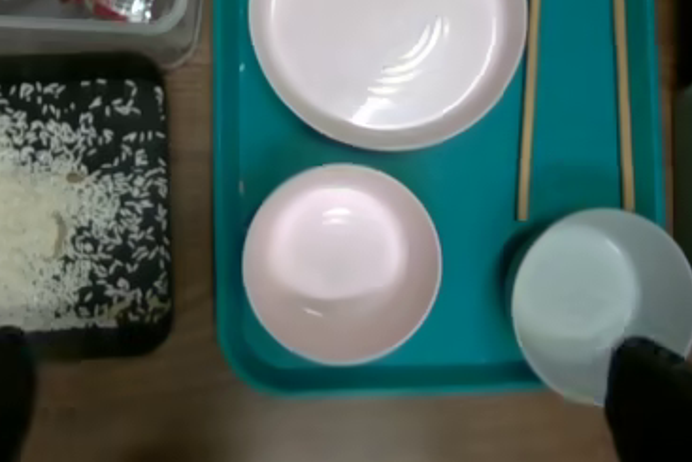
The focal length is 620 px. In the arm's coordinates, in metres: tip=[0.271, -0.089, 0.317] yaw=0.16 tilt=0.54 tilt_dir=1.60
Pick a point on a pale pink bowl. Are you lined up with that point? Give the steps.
Pale pink bowl: at (342, 249)
Where the gripper would land: (286, 233)
Error right in the picture ≈ 0.037 m
Error up in the picture ≈ -0.011 m
Picture right, in the arm's axes = (cos(yaw), sin(yaw)) = (cos(0.16), sin(0.16)) = (0.987, 0.159)
Picture up, in the arm's axes = (-sin(yaw), cos(yaw)) = (-0.159, 0.987)
Move = error right × picture right + error up × picture up = 0.037 × (0.987, 0.159) + (-0.011) × (-0.159, 0.987) = (0.038, -0.005) m
New position = tip + move = (0.271, -0.089) + (0.038, -0.005) = (0.309, -0.094) m
Length of the move = √(0.038² + (-0.005)²) = 0.038 m
Lined up (within 0.02 m)? 0.038 ≥ 0.02, so no
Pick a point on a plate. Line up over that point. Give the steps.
Plate: at (387, 4)
Where the gripper would land: (286, 233)
Error right in the picture ≈ 0.068 m
Error up in the picture ≈ 0.156 m
Picture right, in the arm's axes = (cos(yaw), sin(yaw)) = (cos(0.16), sin(0.16)) = (0.987, 0.159)
Picture up, in the arm's axes = (-sin(yaw), cos(yaw)) = (-0.159, 0.987)
Move = error right × picture right + error up × picture up = 0.068 × (0.987, 0.159) + 0.156 × (-0.159, 0.987) = (0.042, 0.165) m
New position = tip + move = (0.271, -0.089) + (0.042, 0.165) = (0.313, 0.076) m
Length of the move = √(0.042² + 0.165²) = 0.170 m
Lined up before the move (within 0.02 m)? 0.170 ≥ 0.02, so no
